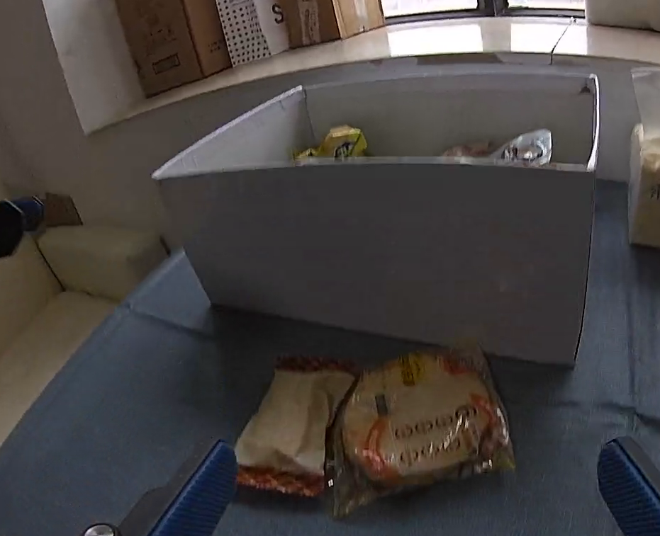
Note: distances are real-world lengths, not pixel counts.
- the spot at (x=502, y=519) → the spot at (x=407, y=66) length: 43 cm.
- the spot at (x=539, y=29) / the spot at (x=45, y=280) distance: 141 cm.
- depth at the spot at (x=644, y=517): 6 cm.
- the spot at (x=45, y=280) distance to camera: 117 cm.
- camera depth of the spot at (x=502, y=519): 16 cm.
- range to the spot at (x=539, y=29): 52 cm.
